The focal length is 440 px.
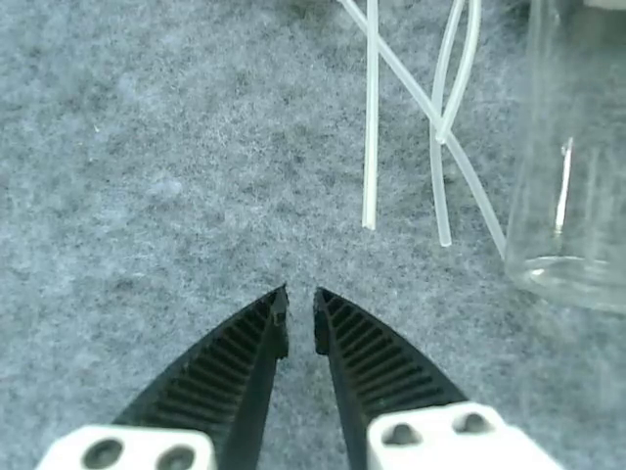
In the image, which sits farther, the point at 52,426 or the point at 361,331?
the point at 52,426

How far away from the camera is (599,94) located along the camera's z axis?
0.128 metres

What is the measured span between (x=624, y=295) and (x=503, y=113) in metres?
0.062

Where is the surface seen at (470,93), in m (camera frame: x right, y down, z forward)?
(0.047, -0.042, 0.132)

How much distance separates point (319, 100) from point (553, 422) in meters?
0.115

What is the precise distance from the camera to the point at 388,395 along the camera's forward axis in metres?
0.087

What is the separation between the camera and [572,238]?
0.127 meters

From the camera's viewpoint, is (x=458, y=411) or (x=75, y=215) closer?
(x=458, y=411)

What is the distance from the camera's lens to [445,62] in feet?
0.436

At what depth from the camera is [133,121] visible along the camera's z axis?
140mm

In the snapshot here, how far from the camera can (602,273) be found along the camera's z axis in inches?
4.93

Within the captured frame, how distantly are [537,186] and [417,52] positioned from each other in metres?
0.053

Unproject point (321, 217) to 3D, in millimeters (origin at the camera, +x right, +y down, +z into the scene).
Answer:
(3, -5, 133)

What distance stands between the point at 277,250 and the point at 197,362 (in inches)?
1.82

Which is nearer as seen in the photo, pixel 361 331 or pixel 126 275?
pixel 361 331

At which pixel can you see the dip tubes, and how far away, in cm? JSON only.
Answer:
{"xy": [372, 117], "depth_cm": 13.4}

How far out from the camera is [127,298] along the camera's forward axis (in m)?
0.137

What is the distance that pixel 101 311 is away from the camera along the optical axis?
0.138m
